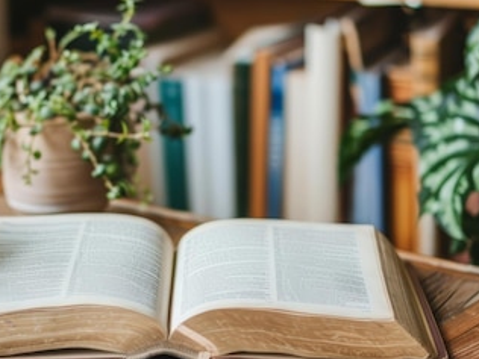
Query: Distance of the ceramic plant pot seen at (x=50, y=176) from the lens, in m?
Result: The z-distance from the camera to the ceramic plant pot seen at (x=50, y=176) is 1.48 metres.
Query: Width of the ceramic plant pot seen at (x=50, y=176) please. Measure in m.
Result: The ceramic plant pot seen at (x=50, y=176) measures 0.09 metres across.
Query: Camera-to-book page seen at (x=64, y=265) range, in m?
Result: From where the picture was taken, the book page seen at (x=64, y=265) is about 1.32 metres away.
